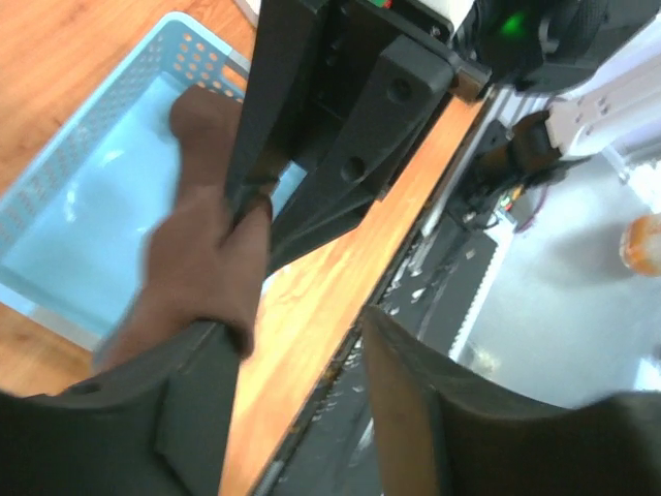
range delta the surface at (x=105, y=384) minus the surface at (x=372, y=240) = -48.8 cm
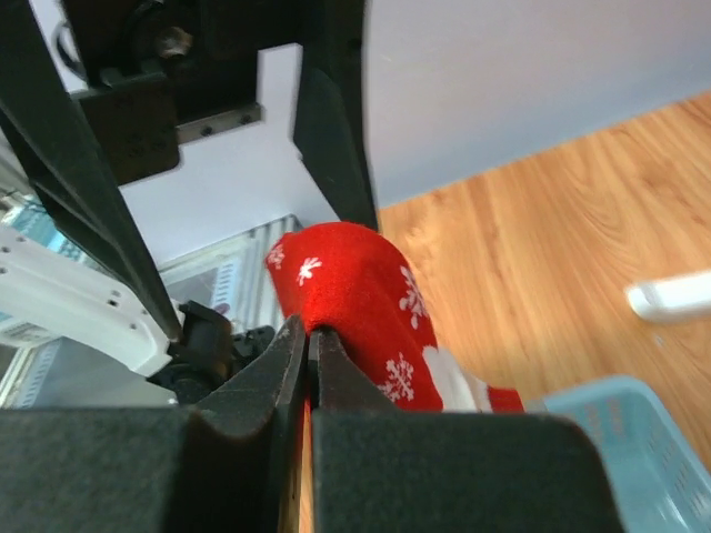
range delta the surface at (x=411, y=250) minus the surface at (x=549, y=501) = 57.0 cm
